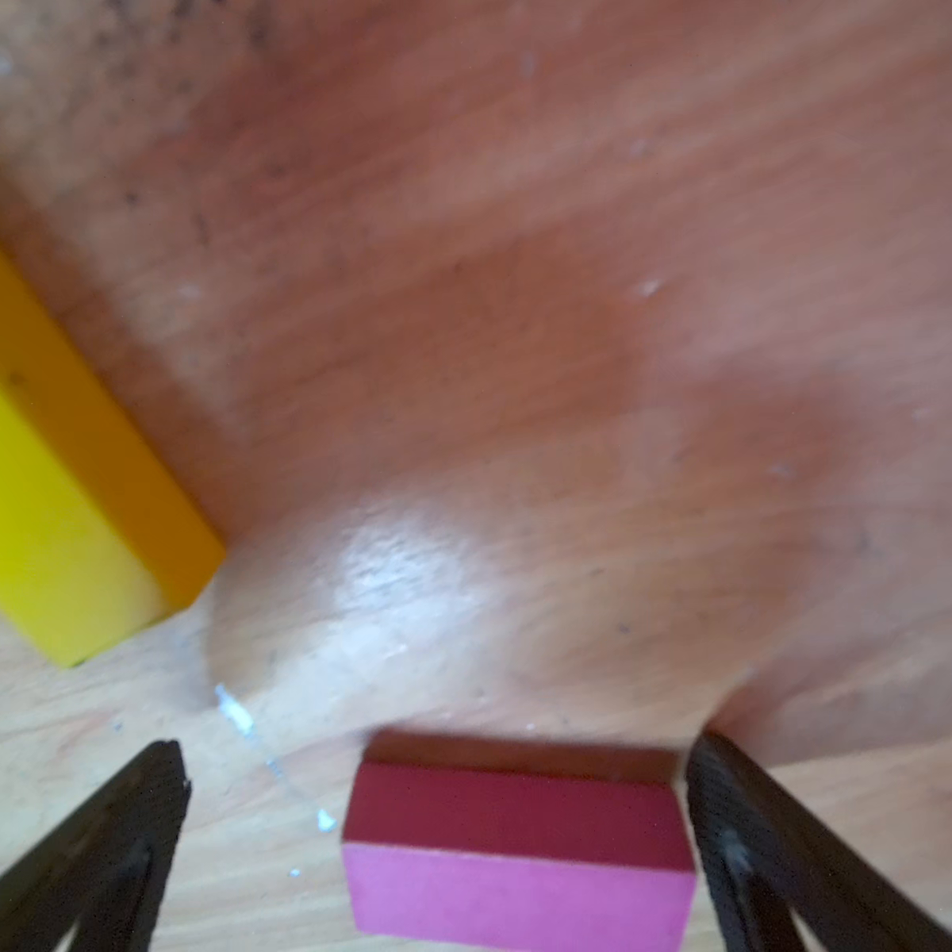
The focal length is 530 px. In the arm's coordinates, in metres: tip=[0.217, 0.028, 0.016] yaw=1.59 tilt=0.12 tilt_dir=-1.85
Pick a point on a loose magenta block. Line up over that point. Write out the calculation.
Loose magenta block: at (516, 857)
Going straight down, the gripper lands at: (447, 734)
Offset right in the image ≈ 0.014 m
Offset up in the image ≈ -0.011 m
Image right, in the arm's axes = (cos(yaw), sin(yaw)) = (cos(1.59), sin(1.59)) = (-0.019, 1.000)
Image up, in the arm's axes = (-sin(yaw), cos(yaw)) = (-1.000, -0.019)
Move = offset right * image right + offset up * image up = 0.014 * (-0.019, 1.000) + (-0.011) * (-1.000, -0.019) = (0.011, 0.014) m
Target = tip + move = (0.217, 0.028) + (0.011, 0.014) = (0.228, 0.042) m
Distance to move = sqrt(0.011^2 + 0.014^2) = 0.018 m
Already lined up (within 0.02 m)? 0.018 < 0.02, so yes
